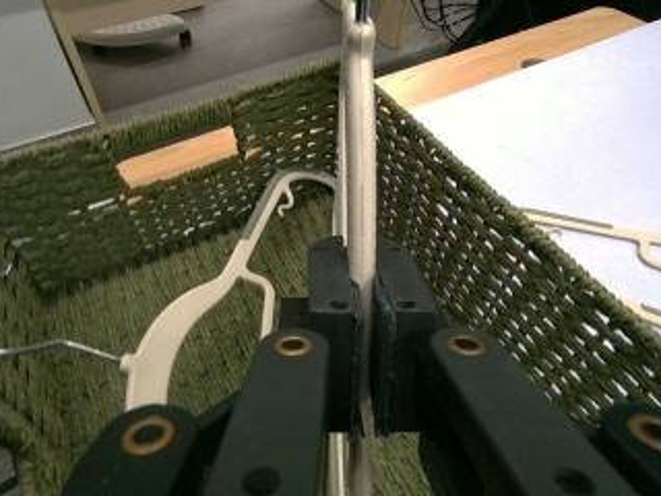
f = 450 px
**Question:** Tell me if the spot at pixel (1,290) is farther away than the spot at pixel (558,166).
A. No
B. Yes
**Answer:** A

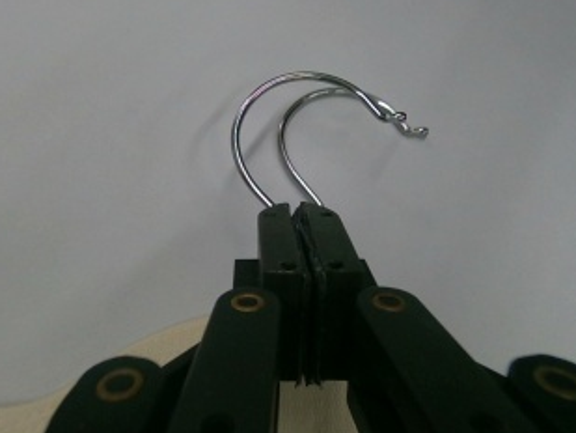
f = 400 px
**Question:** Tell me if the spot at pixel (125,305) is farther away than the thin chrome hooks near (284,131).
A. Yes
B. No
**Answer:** B

